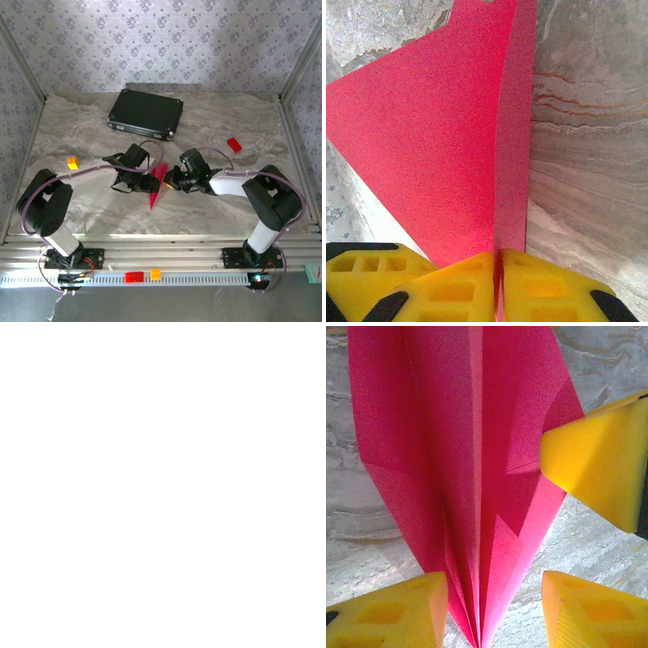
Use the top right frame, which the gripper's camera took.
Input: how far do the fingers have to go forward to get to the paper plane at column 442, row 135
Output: 43 mm
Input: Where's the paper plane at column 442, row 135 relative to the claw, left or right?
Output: Left
